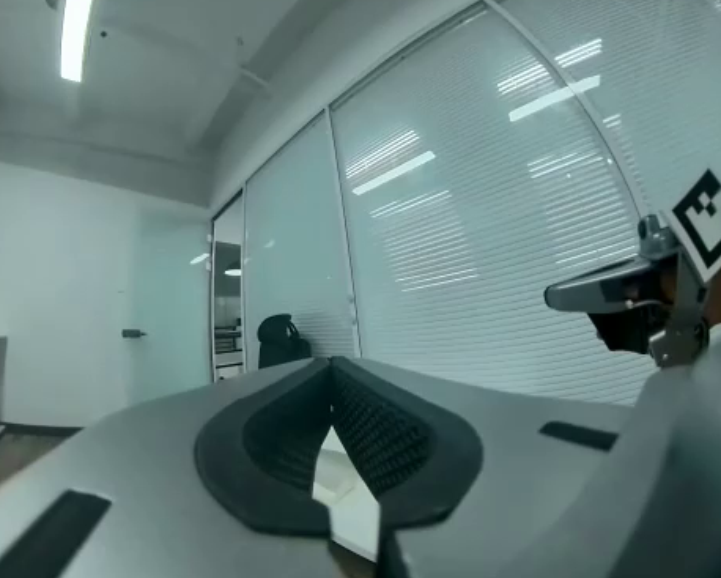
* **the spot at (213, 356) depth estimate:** 235 cm
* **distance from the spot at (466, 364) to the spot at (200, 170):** 352 cm
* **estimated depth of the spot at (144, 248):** 188 cm
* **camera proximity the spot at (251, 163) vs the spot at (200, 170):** the spot at (251, 163)
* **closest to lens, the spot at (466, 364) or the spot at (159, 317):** the spot at (466, 364)
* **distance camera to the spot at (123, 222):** 170 cm
